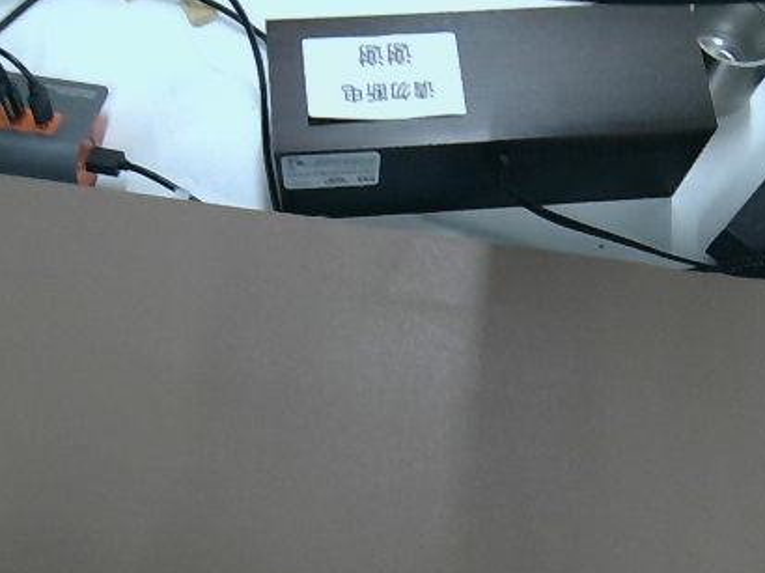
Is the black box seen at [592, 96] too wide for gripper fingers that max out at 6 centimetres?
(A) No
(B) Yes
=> B
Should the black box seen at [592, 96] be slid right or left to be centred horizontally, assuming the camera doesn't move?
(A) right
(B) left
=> B
